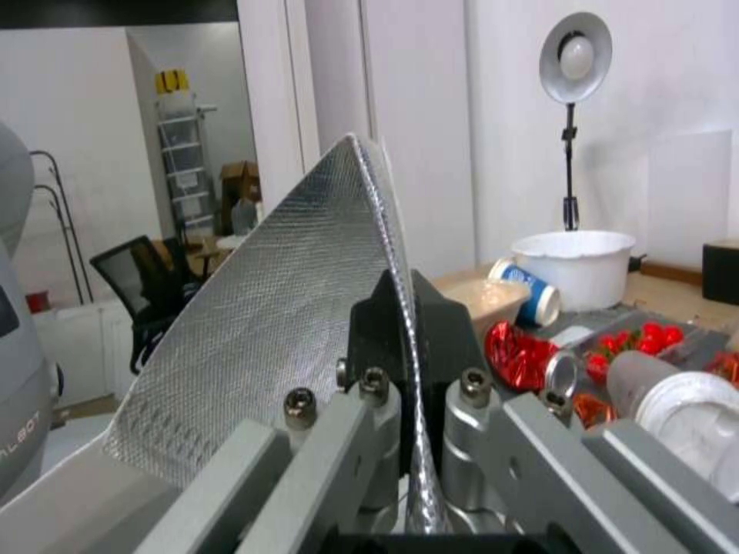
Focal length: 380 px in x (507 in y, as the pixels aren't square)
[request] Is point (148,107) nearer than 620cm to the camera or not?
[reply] Yes
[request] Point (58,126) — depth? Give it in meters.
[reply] About 2.812m
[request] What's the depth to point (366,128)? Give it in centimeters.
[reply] About 119.9cm
